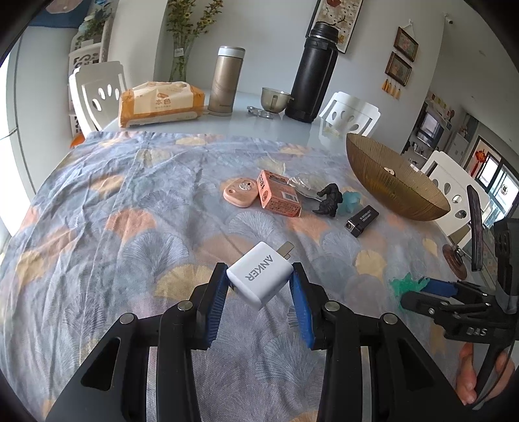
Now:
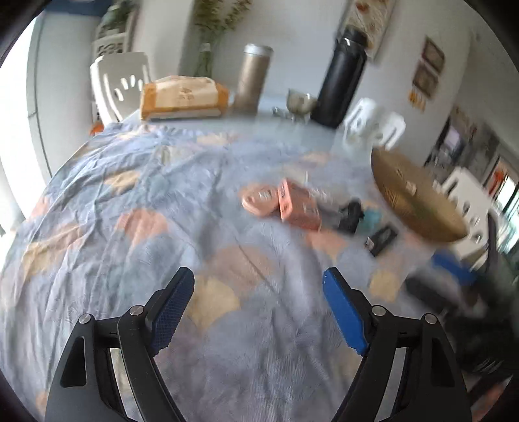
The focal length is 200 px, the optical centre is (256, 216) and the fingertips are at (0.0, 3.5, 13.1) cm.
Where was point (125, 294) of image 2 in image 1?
[119, 289]
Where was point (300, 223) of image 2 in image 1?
[281, 211]
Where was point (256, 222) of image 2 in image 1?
[238, 212]
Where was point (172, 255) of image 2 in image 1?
[161, 248]
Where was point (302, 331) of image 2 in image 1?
[293, 310]
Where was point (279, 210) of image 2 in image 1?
[259, 199]
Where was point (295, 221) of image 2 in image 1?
[276, 209]
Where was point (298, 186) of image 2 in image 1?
[277, 176]
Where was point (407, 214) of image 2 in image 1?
[385, 195]
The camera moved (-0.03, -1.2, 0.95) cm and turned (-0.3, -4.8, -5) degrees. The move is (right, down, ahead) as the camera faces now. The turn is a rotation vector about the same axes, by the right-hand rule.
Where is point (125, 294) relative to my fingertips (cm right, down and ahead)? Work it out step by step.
In image 1: (119, 289)
Lens distortion: too large to triangulate
Depth ≈ 11.5 cm
Right of the camera ≈ -9.7 cm
Down from the camera ≈ 5.7 cm
Offset = (right, down, depth) - fingertips = (-9.7, 5.7, 11.5) - (0.0, 3.5, 13.1) = (-9.7, 2.2, -1.6) cm
Between the fingers? no
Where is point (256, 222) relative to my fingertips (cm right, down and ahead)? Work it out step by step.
In image 1: (238, 212)
Lens distortion: small
Corrected for the turn = (238, 212) rotated by (0.3, 4.8, 5) degrees = (255, 210)
Shift in y = 210 - 222 = -12 px
Pixels from centre = 210 - 216 = -6 px
Depth = (focal length * move down - pixels from centre * move ahead) / shift = (200 * (-1.2) - (-6) * 0.95) / (-12) = (-240 - (-5.7)) / (-12) = -234.3 / (-12) = 19.5 cm
Right of the camera = (x - centre x) * depth / focal length = (256 - 256) * 19.5 / 200 = 0.0 cm
Down from the camera = (y - centre y) * depth / focal length = (222 - 216) * 19.5 / 200 = 0.6 cm
Offset = (right, down, depth) - fingertips = (0.0, 0.6, 19.5) - (0.0, 3.5, 13.1) = (0.0, -2.9, 6.4) cm
Between the fingers? no
